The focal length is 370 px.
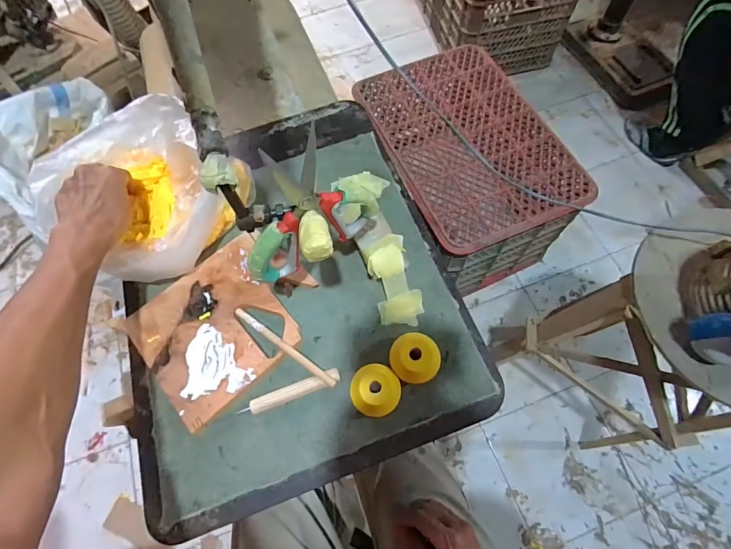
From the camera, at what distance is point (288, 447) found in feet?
1.19

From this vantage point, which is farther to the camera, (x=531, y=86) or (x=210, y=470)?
(x=531, y=86)

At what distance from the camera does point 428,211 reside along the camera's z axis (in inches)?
33.55

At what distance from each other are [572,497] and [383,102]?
1098 mm

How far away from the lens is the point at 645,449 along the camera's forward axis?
902 millimetres

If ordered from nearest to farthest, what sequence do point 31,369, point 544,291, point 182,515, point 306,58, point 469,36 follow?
point 31,369
point 182,515
point 306,58
point 544,291
point 469,36

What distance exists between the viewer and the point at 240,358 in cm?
38.3

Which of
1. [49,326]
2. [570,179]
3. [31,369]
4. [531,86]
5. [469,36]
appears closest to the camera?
[31,369]

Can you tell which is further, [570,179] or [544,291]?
[544,291]

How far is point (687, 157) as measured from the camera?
1257mm

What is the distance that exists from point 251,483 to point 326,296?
19.7 cm

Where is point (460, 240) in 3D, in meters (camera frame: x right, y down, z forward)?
(0.208, -0.076, 0.820)

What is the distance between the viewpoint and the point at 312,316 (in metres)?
0.41

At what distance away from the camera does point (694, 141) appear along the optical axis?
47.78 inches

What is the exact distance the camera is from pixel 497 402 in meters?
0.37

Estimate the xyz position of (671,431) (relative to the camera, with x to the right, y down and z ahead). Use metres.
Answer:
(0.480, 0.247, 0.584)

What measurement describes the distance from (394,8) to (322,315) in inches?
72.18

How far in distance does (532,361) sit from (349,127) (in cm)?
79.7

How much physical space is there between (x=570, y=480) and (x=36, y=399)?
3.471 ft

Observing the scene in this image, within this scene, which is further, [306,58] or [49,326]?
[306,58]

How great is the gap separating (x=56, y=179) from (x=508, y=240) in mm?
816

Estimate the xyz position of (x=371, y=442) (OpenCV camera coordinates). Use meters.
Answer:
(0.006, 0.163, 0.359)

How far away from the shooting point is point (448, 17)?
1355 millimetres
